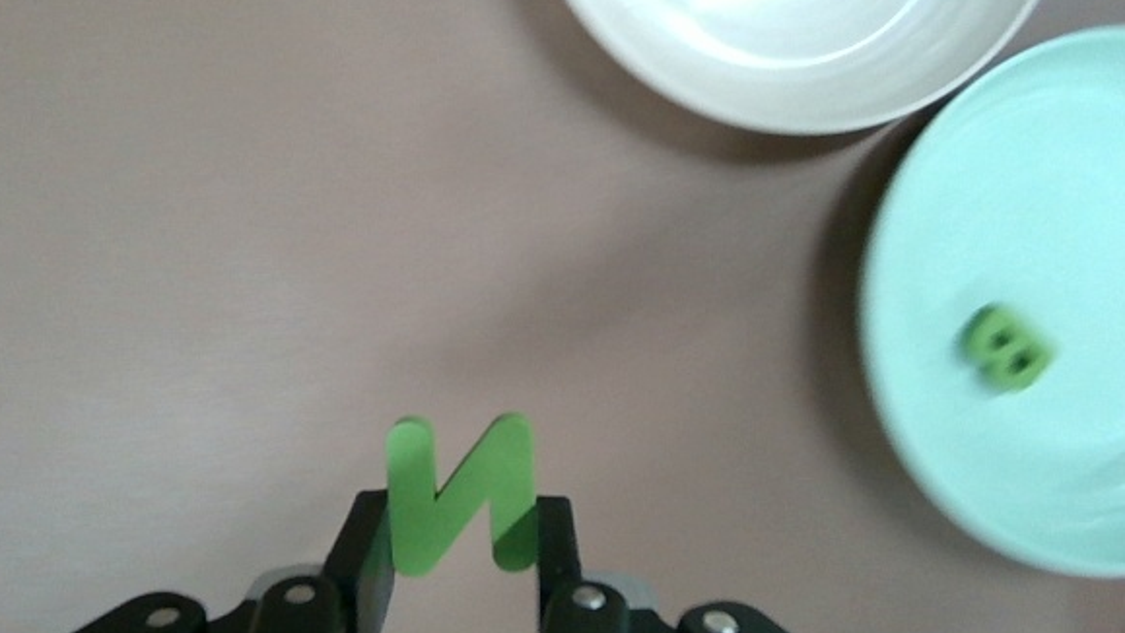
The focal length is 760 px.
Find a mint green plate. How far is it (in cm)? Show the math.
Position in the image: (1001, 212)
Edge pixels: (992, 70), (992, 546)
Apparent span = 546 - 70 = 476 px
Real span ≈ 17.2 cm
Distance = focal length × real span / apparent span = 760 × 17.2 / 476 = 27.5 cm
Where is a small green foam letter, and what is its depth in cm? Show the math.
Position in the image: (492, 474)
Edge pixels: (389, 497), (535, 492)
Apparent span = √((535 - 389)² + (497 - 492)²) = 146 px
Real span ≈ 2.9 cm
Distance = focal length × real span / apparent span = 760 × 2.9 / 146 = 15.1 cm
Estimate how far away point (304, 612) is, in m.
0.112
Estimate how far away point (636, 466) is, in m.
0.287
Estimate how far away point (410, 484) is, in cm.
15.2
